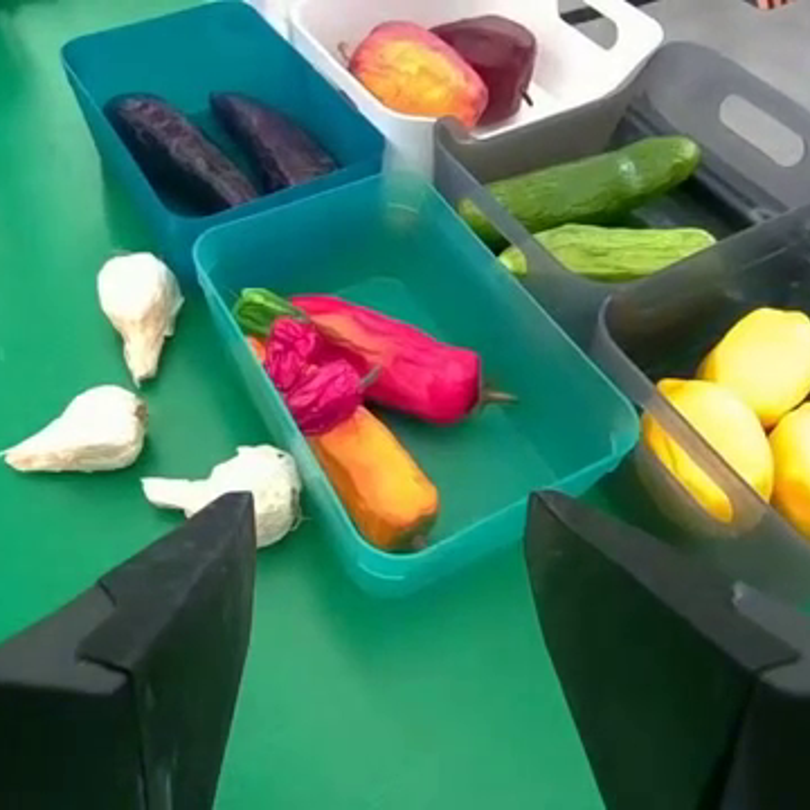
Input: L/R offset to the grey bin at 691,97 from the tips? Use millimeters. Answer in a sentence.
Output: Measured left/right from the fingertips, the grey bin at 691,97 sits 210 millimetres right.
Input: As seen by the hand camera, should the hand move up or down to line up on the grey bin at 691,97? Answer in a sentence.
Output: Aiming the end effector at the grey bin at 691,97 requires, in the camera image, a move up.
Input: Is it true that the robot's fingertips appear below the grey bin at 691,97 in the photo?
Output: Yes.
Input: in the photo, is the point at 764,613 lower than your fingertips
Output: Yes.
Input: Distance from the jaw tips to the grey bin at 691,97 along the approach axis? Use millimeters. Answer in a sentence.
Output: The forward distance from the fingertips along the approach axis to the grey bin at 691,97 is 380 millimetres.
